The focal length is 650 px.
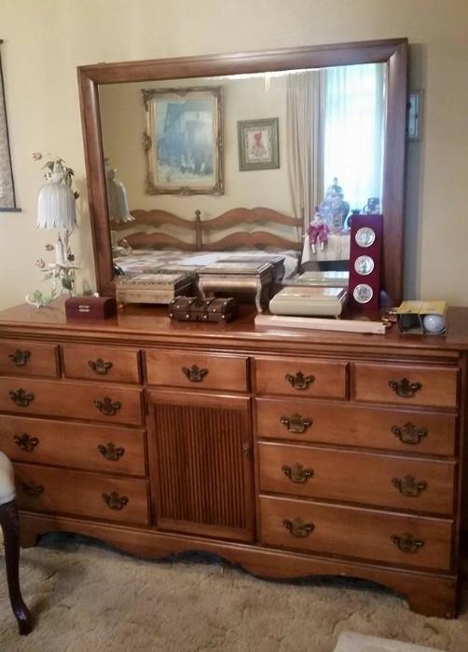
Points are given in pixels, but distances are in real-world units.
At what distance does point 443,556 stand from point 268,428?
2.19ft

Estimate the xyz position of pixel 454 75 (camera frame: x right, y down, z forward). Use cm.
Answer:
(74, -84, 220)

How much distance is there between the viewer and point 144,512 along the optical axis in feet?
7.77

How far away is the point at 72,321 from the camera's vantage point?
2334mm

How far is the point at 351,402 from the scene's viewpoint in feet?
6.64

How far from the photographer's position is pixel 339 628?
2.05 metres

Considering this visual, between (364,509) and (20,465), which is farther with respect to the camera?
(20,465)

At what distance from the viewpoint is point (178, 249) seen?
257 centimetres

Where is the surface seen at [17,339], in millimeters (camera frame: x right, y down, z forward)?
(-785, 49, 2371)

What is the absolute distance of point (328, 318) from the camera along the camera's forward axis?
2.10 meters

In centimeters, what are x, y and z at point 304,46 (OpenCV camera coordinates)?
(24, -97, 227)

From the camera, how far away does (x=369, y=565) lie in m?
2.12

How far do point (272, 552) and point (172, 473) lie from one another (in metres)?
0.43

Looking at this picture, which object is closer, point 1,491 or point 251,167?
point 1,491

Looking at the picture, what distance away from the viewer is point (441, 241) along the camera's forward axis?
2342 mm

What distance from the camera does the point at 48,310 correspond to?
2.52 metres

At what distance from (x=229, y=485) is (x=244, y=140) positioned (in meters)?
1.24

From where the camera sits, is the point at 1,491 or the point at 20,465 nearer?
the point at 1,491

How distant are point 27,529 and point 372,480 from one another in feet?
4.48

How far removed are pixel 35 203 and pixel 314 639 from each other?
6.68 ft

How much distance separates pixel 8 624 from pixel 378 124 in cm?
207
